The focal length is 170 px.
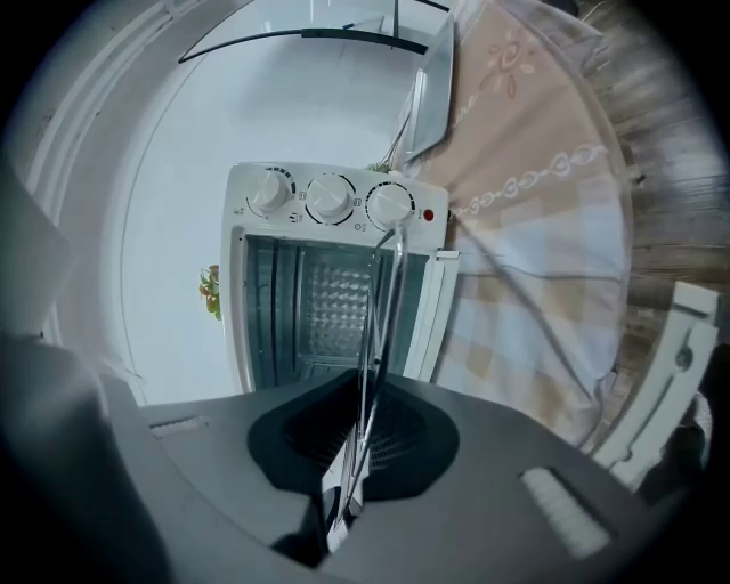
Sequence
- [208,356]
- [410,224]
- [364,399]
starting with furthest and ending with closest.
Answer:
[208,356], [410,224], [364,399]

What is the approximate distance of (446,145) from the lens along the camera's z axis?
20.4cm

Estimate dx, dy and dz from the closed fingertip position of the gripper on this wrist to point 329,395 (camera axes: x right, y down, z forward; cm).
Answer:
(-1.0, 0.1, -2.9)

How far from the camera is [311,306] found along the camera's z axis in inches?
16.74

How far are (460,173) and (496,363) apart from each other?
0.22 metres

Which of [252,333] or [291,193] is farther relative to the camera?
[252,333]

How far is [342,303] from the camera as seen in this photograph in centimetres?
44.2

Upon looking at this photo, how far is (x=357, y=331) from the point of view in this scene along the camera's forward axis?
464mm

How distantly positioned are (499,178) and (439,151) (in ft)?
0.52

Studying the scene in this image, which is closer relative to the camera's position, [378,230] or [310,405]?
[310,405]

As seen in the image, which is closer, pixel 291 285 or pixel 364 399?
pixel 364 399

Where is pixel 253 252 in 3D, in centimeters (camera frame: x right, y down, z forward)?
(-13.3, -4.2, 18.9)

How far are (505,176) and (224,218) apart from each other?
27.9cm

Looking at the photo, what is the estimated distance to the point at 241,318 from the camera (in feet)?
0.58

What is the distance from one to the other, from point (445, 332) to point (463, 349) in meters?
0.04

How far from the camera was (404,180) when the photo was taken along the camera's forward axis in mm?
162

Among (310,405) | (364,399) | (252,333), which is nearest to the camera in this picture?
(310,405)

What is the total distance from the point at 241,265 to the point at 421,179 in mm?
335

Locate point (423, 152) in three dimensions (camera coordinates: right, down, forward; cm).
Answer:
(12.2, -26.8, 28.1)

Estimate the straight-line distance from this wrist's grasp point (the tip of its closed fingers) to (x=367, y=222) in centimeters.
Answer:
13.3

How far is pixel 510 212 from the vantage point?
11.4cm

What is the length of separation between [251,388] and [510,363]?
0.29 m

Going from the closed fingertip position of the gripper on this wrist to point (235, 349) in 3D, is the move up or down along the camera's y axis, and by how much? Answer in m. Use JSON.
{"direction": "down", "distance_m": 0.023}

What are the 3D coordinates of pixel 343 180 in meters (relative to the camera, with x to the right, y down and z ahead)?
(-0.018, -0.106, 0.155)

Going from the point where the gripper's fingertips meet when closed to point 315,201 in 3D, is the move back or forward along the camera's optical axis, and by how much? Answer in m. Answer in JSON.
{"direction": "forward", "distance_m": 0.037}

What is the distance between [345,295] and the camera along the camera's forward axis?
17.25 inches

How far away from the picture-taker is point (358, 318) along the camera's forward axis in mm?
458
